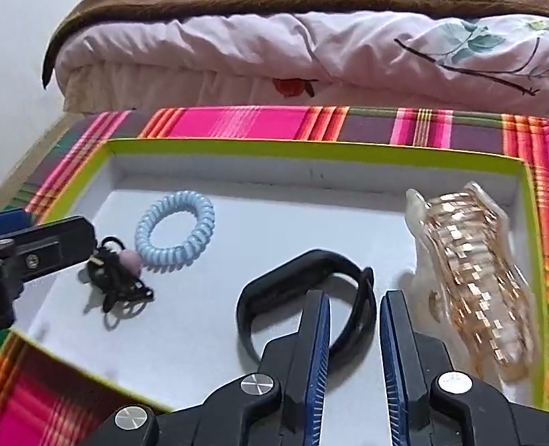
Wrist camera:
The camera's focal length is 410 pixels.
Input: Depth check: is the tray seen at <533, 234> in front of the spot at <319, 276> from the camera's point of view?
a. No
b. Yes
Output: b. Yes
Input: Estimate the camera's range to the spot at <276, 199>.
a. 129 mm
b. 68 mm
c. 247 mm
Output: c. 247 mm
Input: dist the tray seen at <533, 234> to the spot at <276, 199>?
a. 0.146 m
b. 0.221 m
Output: a. 0.146 m
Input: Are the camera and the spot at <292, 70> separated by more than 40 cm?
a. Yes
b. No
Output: a. Yes
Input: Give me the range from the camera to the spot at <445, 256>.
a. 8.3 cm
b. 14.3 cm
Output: b. 14.3 cm
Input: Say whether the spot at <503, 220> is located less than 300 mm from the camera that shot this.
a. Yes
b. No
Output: a. Yes
